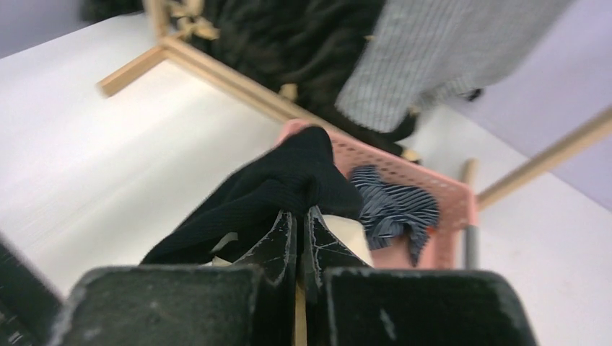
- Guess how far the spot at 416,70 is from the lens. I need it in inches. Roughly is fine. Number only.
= 10
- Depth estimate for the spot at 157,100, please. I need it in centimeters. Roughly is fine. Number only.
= 52
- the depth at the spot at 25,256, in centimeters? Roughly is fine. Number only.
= 36
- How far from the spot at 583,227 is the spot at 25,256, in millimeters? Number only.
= 880
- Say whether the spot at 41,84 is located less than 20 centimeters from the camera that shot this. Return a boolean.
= false
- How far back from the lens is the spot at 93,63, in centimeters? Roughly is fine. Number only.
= 53
